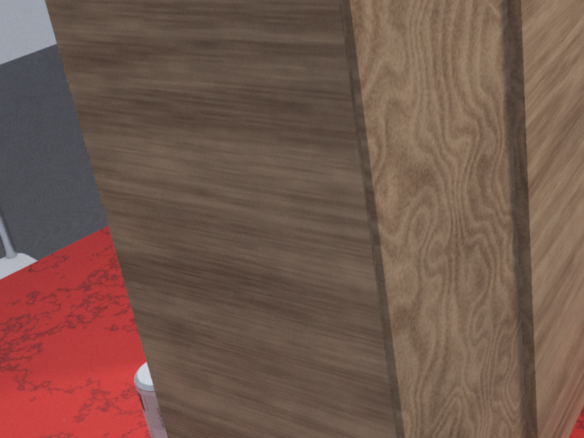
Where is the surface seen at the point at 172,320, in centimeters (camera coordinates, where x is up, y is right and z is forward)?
(-7.5, -8.8, 70.7)

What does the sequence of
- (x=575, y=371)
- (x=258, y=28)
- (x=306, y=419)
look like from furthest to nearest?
(x=575, y=371), (x=306, y=419), (x=258, y=28)

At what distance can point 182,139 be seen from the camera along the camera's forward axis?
1.987 feet

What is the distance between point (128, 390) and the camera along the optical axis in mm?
1130

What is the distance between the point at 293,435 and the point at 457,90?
27.3cm

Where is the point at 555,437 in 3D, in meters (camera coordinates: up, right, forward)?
(-0.207, 0.249, 0.901)

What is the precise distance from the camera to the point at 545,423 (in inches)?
34.05

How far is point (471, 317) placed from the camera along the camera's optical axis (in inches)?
27.51

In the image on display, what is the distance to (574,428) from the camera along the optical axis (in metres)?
0.961

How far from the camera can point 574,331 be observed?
2.989 feet

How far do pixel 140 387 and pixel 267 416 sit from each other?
0.821 ft

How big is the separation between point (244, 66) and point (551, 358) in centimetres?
45.3

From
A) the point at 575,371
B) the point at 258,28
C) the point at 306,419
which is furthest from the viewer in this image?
the point at 575,371

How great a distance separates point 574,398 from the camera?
0.947 m

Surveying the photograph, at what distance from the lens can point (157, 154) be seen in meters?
0.626

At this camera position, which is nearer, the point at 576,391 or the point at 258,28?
the point at 258,28

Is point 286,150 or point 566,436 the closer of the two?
point 286,150

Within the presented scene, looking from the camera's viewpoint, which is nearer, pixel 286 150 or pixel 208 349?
pixel 286 150

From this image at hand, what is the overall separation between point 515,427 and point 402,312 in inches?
11.02

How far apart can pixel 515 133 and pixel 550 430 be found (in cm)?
31.8

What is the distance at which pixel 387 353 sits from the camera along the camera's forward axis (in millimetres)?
601

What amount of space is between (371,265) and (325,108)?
0.101m

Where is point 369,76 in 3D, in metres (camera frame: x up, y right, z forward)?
(0.078, 0.042, 0.519)
